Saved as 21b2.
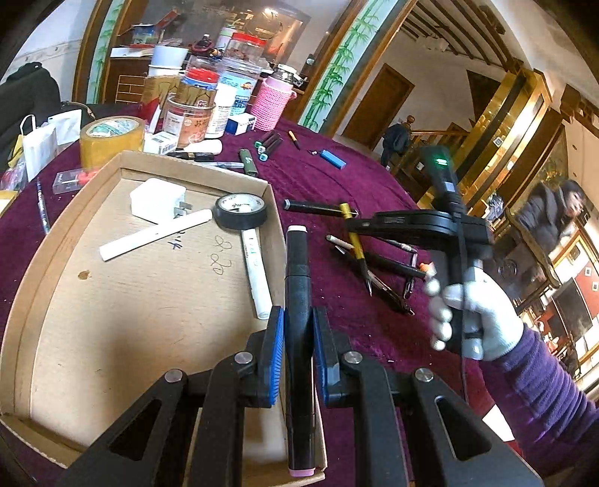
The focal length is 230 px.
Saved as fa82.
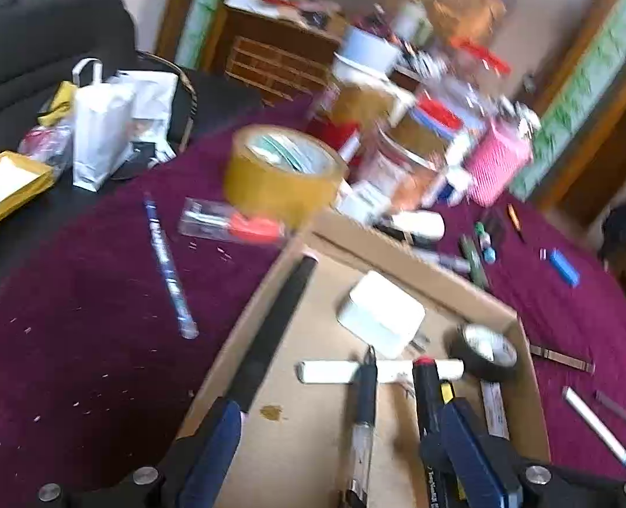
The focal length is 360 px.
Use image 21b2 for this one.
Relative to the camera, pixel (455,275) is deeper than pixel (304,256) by 4.0 cm.
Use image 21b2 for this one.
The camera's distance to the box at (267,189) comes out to 28.1 cm.
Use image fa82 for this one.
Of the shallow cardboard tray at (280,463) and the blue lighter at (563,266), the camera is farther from the blue lighter.
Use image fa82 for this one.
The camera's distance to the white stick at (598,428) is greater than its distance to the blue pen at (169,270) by 3.7 cm.
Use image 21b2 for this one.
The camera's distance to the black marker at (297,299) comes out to 12.0 cm.
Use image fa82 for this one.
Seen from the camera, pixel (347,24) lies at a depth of 116.5 cm.
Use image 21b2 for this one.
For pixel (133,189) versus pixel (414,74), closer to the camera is pixel (133,189).
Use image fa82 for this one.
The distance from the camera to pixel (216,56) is 125.3 cm.
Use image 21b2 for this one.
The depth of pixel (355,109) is 408.1 cm.
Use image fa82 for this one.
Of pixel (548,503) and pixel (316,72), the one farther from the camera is pixel (316,72).
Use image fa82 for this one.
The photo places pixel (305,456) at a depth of 16.2 cm.
